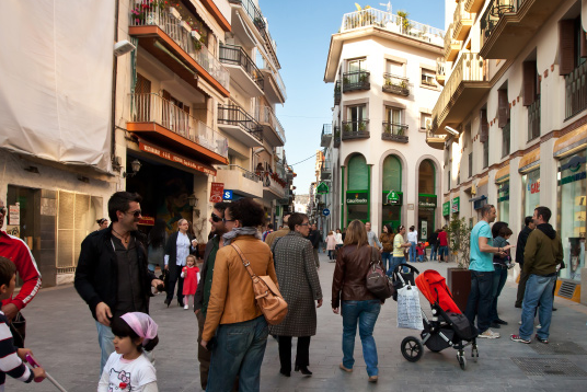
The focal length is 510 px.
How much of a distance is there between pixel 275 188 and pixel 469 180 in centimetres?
2145

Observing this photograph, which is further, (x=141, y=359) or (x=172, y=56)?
(x=172, y=56)

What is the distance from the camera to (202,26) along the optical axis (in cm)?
2258

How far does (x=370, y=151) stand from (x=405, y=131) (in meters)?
3.28

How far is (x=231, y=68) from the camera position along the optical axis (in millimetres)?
27287

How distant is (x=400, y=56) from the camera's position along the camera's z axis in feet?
129

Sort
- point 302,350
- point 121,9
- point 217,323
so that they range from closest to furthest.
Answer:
point 217,323 < point 302,350 < point 121,9

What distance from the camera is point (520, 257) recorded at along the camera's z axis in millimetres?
8028

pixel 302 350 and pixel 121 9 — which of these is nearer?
pixel 302 350

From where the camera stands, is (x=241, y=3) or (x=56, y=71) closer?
(x=56, y=71)

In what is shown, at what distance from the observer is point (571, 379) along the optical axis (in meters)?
5.16

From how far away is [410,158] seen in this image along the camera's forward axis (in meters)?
38.5

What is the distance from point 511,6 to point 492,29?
34.8 inches

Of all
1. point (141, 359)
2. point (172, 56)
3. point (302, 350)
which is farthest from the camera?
point (172, 56)

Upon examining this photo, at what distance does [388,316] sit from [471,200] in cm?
1456

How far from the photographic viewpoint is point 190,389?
5085 millimetres

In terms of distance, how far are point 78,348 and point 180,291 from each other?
4.24 meters

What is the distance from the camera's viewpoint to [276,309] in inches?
140

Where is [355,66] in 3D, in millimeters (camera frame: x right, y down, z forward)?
(4836, -9717, 39792)

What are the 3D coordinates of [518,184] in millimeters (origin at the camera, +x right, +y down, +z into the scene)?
(7123, -355, 15669)

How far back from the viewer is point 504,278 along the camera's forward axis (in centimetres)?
886

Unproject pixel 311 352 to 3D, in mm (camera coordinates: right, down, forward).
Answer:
(256, 2147, 6802)

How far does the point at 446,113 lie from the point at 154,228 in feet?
56.5
